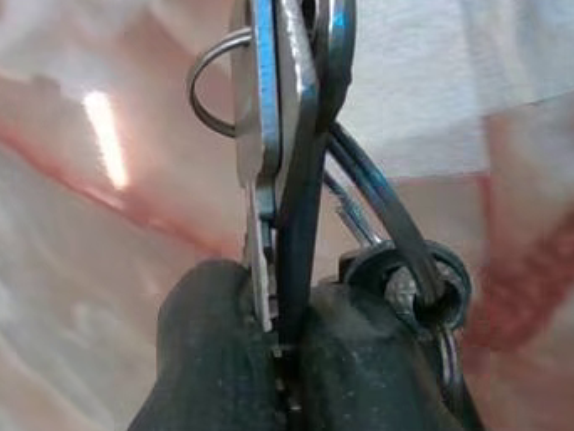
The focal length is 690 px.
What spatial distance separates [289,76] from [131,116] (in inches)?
4.48

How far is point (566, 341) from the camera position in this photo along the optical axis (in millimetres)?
159

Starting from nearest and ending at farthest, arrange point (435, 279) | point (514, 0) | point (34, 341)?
point (435, 279) → point (514, 0) → point (34, 341)

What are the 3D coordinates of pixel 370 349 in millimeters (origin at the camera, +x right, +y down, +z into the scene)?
(9, 14, 73)

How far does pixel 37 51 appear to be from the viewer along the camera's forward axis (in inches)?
7.34

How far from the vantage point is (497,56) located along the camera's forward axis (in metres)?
0.139

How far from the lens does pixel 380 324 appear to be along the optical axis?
80 millimetres

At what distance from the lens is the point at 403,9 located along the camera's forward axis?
14.2 cm

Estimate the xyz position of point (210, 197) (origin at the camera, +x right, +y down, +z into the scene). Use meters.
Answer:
(-0.020, -0.005, 0.183)

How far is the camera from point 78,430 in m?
0.259

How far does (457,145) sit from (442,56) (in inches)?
0.75

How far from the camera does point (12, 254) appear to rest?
229 mm

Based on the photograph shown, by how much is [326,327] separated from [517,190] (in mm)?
84

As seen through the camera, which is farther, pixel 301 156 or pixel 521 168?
pixel 521 168

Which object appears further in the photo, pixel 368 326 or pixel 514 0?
pixel 514 0

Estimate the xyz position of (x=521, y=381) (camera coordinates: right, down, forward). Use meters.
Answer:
(0.056, 0.040, 0.168)

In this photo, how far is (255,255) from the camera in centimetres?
8.4

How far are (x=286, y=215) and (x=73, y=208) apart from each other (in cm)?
14.3

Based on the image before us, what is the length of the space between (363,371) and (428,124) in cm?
9.0

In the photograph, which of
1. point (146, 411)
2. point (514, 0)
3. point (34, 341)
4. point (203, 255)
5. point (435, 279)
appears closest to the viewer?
point (146, 411)

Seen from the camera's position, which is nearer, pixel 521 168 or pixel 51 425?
pixel 521 168

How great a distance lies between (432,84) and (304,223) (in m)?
0.077

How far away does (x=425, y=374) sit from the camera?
73 mm
